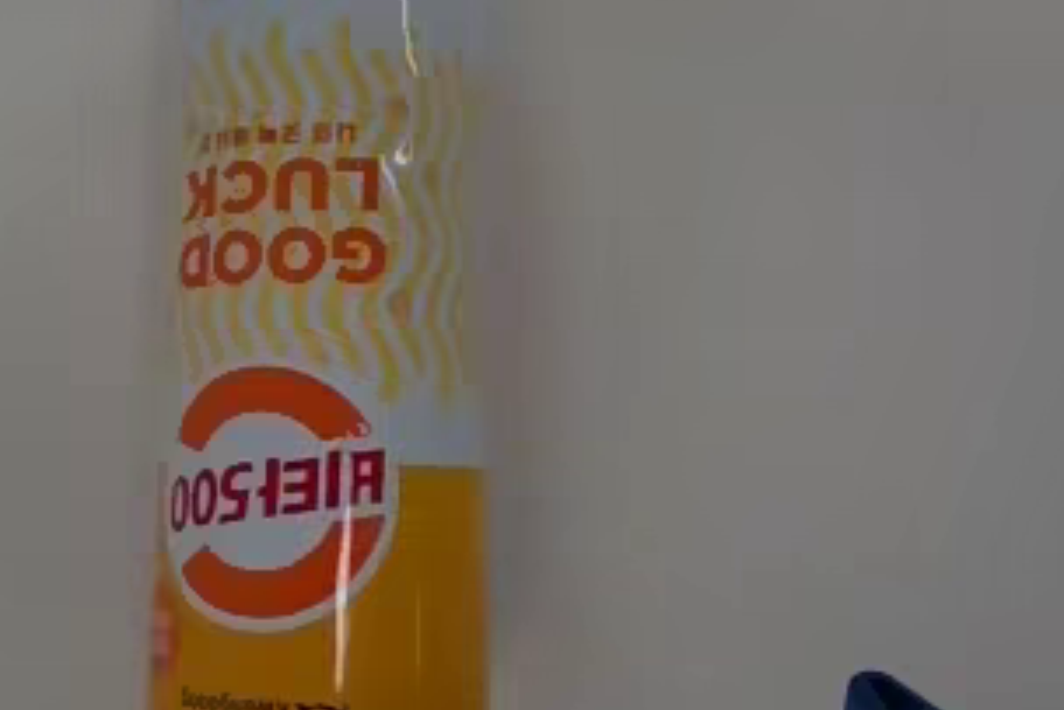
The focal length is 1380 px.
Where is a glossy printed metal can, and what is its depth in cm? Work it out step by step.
Pixel: (330, 337)
Endpoints: (176, 335), (477, 335)
Apparent size = 477 - 176 = 301 px
Real size ≈ 4.5 cm
Distance from the camera = focal length * real size / apparent size = 1380 * 4.5 / 301 = 20.6 cm
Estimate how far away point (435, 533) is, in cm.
19.5
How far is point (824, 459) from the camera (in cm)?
22.1
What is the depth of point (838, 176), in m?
0.228
